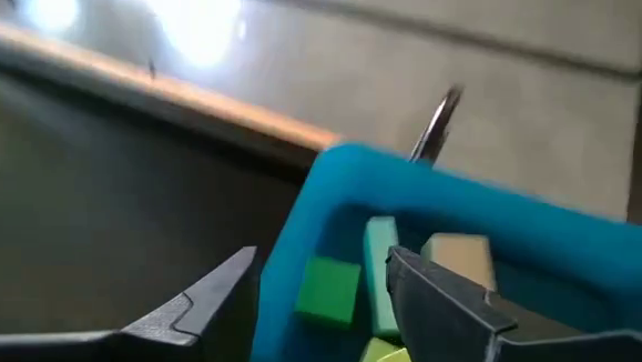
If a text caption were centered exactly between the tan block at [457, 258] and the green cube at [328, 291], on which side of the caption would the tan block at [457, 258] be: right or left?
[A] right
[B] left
A

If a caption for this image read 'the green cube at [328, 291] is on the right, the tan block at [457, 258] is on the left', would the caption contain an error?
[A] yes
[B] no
A

